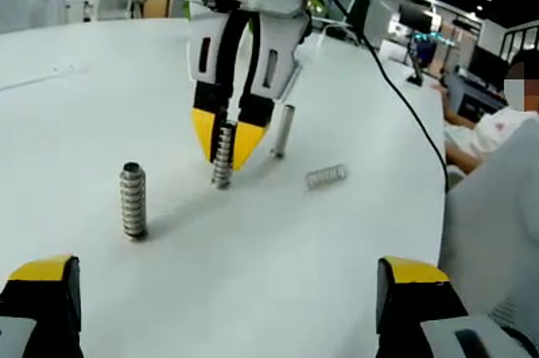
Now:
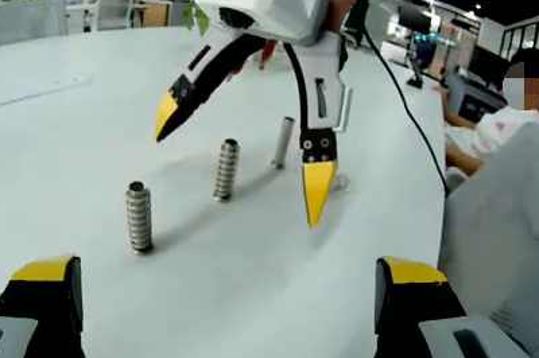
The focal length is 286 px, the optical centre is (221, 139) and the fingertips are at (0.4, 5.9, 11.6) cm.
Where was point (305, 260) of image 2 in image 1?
[302, 253]
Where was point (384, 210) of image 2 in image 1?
[384, 203]
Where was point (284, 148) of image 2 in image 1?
[285, 137]
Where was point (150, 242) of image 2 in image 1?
[144, 228]
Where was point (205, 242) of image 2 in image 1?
[201, 231]
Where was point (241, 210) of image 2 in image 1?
[239, 199]
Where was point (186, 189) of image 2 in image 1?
[184, 175]
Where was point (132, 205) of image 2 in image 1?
[127, 187]
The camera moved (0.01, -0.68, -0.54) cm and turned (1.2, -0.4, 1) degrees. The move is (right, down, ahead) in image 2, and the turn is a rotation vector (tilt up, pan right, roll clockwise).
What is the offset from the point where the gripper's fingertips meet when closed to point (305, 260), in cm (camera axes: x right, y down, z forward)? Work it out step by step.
Same point in image 1: (302, 253)
Lens distortion: too large to triangulate
Estimated depth ≈ 19.8 cm
Right of the camera ≈ 6.4 cm
Down from the camera ≈ 9.2 cm
Offset = (right, down, depth) − fingertips = (6.4, 9.2, 19.8) − (0.4, 5.9, 11.6) = (6.0, 3.3, 8.2) cm
Would closing now pinch that exact spot? no
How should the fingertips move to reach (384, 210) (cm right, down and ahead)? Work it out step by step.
Same point in image 1: (384, 203)
Lens distortion: too large to triangulate
Estimated depth ≈ 25.9 cm
Right of the camera ≈ 17.1 cm
Down from the camera ≈ 7.5 cm
Offset = (right, down, depth) − fingertips = (17.1, 7.5, 25.9) − (0.4, 5.9, 11.6) = (16.7, 1.6, 14.3) cm
Would closing now pinch that exact spot? no
